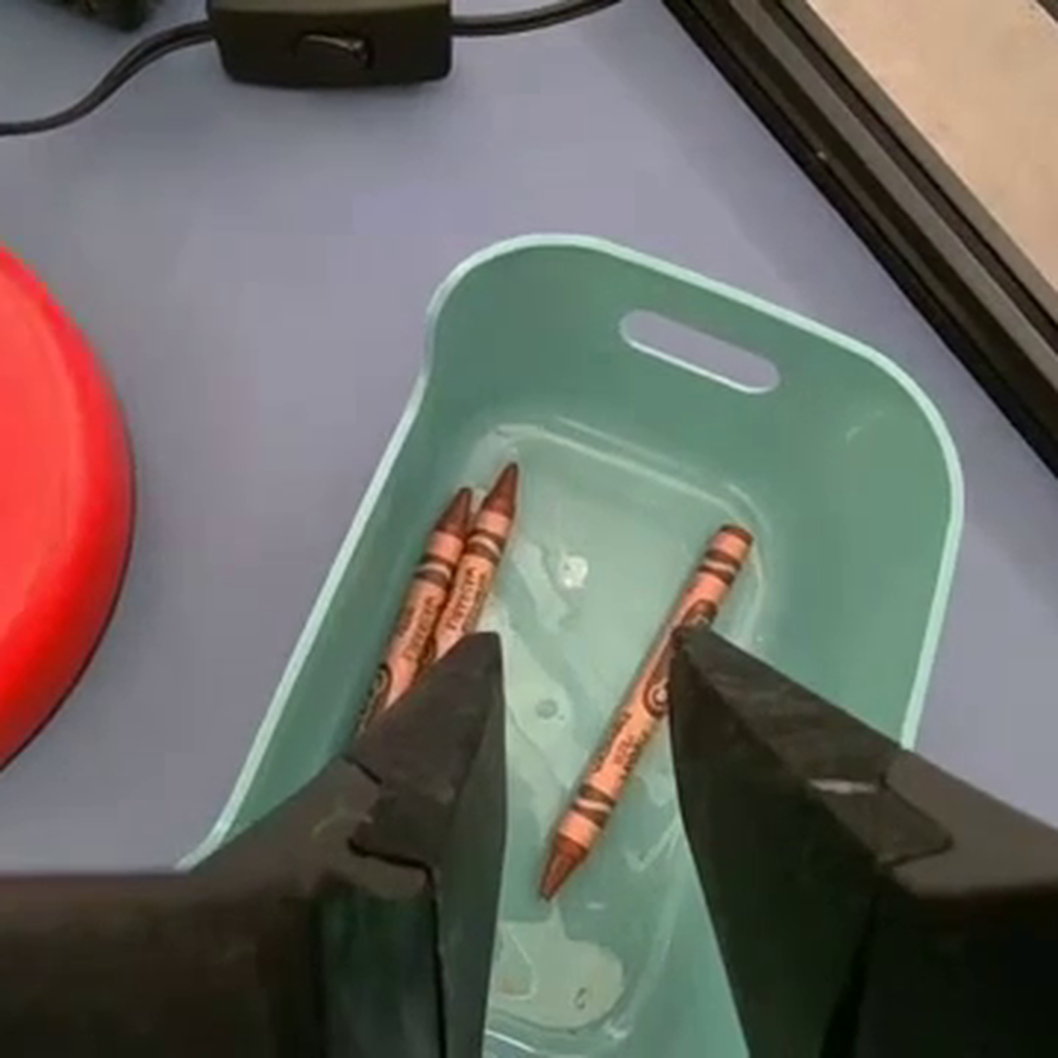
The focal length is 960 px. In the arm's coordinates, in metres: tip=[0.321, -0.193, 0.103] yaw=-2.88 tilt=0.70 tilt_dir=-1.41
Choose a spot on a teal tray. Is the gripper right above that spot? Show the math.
Teal tray: at (844, 442)
Where the gripper would land: (504, 776)
Error right in the image ≈ 0.065 m
Error up in the image ≈ 0.062 m
Image right, in the arm's axes = (cos(yaw), sin(yaw)) = (cos(-2.88), sin(-2.88)) = (-0.966, -0.259)
Image up, in the arm's axes = (-sin(yaw), cos(yaw)) = (0.259, -0.966)
Move = error right × image right + error up × image up = 0.065 × (-0.966, -0.259) + 0.062 × (0.259, -0.966) = (-0.047, -0.077) m
Goal = tip + move = (0.321, -0.193) + (-0.047, -0.077) = (0.274, -0.270) m
Length of the move = √((-0.047)² + (-0.077)²) = 0.090 m
Lined up (within 0.02 m)? 0.090 ≥ 0.02, so no
